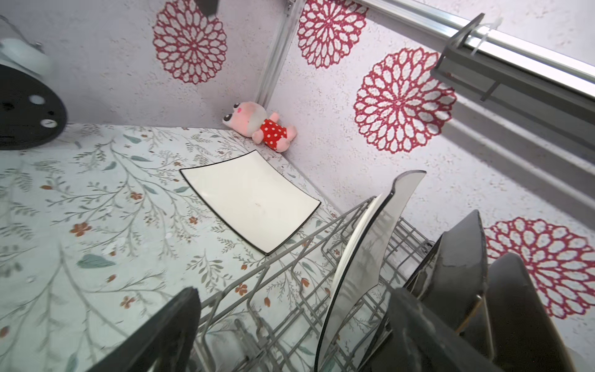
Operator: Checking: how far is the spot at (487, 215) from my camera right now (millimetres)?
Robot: Approx. 402 mm
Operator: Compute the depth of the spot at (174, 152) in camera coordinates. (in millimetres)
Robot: Approx. 432 mm
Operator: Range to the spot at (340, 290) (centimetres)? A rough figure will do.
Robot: Approx. 20 cm
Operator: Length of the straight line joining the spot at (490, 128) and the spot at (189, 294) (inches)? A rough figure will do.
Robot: Approx. 20 in
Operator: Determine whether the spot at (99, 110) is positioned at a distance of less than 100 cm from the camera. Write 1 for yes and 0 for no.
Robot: 1
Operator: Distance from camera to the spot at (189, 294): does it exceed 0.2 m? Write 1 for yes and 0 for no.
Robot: 0
